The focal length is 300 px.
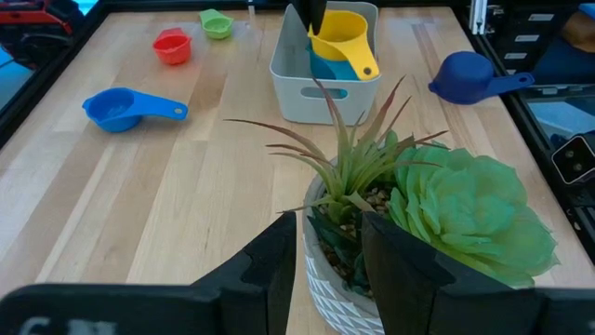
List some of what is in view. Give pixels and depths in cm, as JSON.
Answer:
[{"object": "blue cup", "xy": [122, 110], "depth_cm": 44.3}]

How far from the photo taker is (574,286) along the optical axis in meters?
0.289

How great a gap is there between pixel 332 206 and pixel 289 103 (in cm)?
23.7

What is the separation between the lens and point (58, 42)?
52.2 cm

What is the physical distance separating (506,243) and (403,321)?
0.382 ft

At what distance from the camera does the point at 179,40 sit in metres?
0.517

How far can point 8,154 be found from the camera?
405mm

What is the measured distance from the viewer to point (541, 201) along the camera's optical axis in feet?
1.135

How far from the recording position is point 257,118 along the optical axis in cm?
43.6

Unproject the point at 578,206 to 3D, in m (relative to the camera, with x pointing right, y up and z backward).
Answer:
(0.310, -0.039, -0.331)

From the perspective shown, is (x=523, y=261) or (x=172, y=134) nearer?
(x=523, y=261)

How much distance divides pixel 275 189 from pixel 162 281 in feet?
0.505

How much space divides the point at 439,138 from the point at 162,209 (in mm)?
366

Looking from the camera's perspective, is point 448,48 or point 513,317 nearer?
point 513,317

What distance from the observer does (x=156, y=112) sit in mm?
408

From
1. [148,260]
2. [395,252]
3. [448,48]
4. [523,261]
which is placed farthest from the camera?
[448,48]

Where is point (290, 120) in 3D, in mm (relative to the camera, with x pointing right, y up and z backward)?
(-13, 69, -416)

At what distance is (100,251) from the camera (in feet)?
1.046
